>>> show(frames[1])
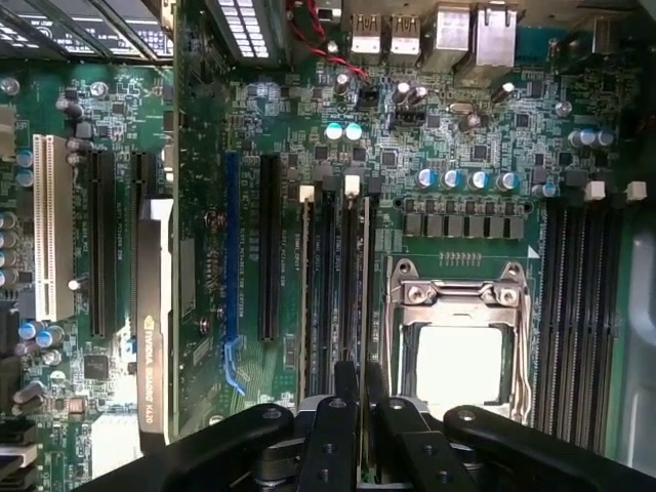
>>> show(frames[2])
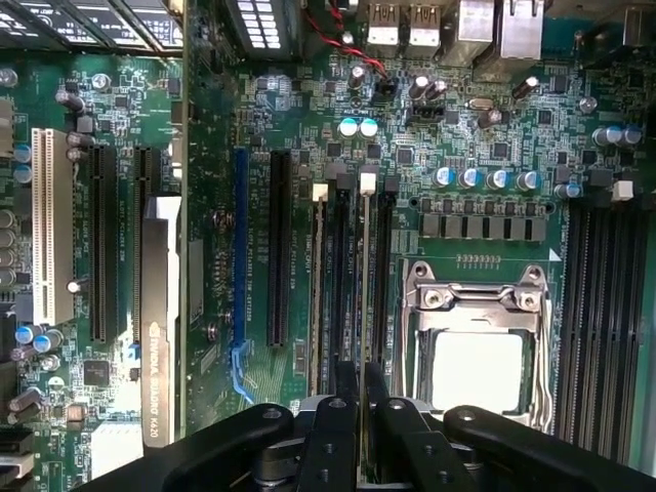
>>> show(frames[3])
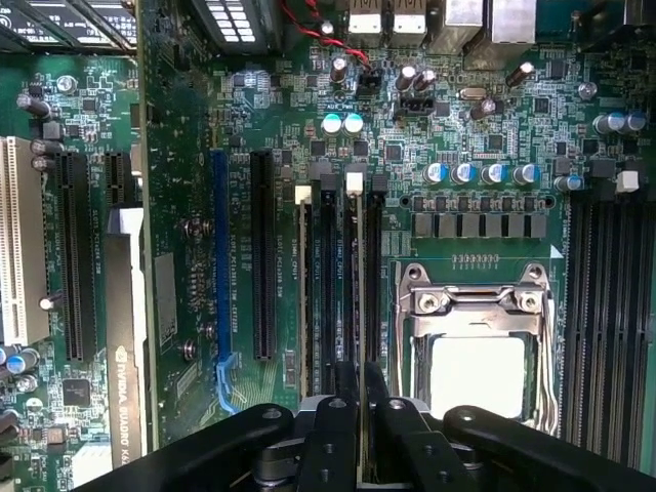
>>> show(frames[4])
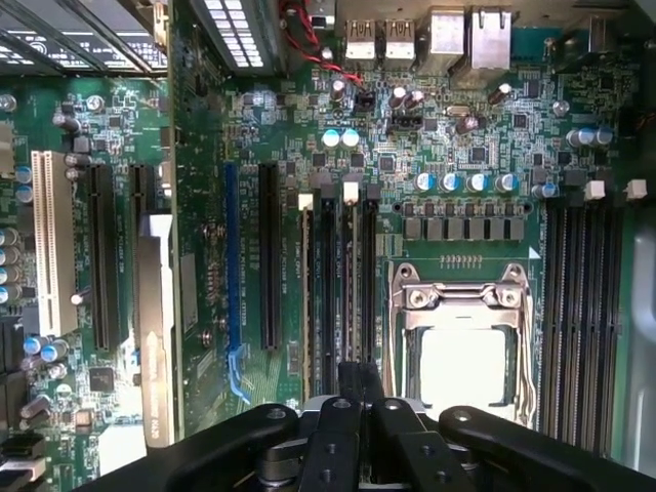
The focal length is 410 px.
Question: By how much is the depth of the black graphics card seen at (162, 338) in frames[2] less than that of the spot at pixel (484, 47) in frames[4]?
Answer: 4.5 centimeters.

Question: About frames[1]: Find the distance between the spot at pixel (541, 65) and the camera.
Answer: Roughly 19.9 centimeters.

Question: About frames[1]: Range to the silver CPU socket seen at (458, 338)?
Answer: Roughly 20.0 centimeters.

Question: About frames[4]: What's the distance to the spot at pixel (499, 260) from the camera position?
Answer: Roughly 20.3 centimeters.

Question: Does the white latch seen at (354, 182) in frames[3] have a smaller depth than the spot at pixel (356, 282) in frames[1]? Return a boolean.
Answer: True

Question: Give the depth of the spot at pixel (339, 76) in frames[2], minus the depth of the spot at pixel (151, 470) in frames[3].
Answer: 11.1 centimeters.

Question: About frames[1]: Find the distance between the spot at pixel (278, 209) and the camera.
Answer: Roughly 19.7 centimeters.

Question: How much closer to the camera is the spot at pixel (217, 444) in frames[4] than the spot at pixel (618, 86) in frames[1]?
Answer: 11.5 centimeters.

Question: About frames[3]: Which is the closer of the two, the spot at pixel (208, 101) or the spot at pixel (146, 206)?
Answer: The spot at pixel (146, 206).

